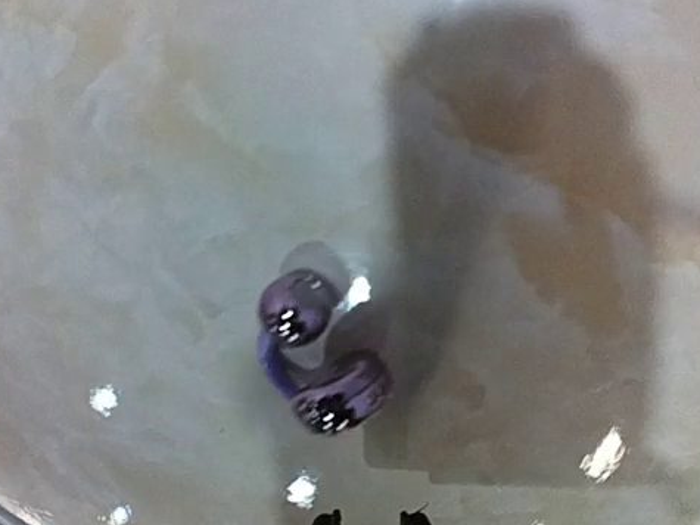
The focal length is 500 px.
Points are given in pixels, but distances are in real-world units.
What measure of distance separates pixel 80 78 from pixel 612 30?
0.096 meters

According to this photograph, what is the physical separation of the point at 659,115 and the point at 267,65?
6.3cm

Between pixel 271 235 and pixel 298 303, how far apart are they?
0.013 m

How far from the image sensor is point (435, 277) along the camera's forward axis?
8.5 cm

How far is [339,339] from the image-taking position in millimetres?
95

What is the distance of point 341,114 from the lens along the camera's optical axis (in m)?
0.078

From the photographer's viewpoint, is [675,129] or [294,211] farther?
[294,211]

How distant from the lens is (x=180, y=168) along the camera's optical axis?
89 mm

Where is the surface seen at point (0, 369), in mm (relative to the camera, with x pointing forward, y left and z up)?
(135, 115, -34)

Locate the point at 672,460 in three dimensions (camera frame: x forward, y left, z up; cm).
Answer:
(8.6, -6.9, -4.2)

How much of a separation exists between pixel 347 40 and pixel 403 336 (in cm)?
5.2

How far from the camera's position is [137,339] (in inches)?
4.31

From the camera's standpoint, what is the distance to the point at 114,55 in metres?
0.083

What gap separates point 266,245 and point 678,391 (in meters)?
0.084

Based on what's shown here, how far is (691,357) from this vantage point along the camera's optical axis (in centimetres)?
7.7

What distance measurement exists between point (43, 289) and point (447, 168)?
0.338ft

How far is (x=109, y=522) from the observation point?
6.07 inches

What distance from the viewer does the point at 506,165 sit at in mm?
74

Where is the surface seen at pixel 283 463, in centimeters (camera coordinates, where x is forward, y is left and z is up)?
(11.3, 1.6, -4.8)

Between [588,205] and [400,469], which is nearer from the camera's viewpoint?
[588,205]

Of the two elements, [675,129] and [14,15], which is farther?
[14,15]
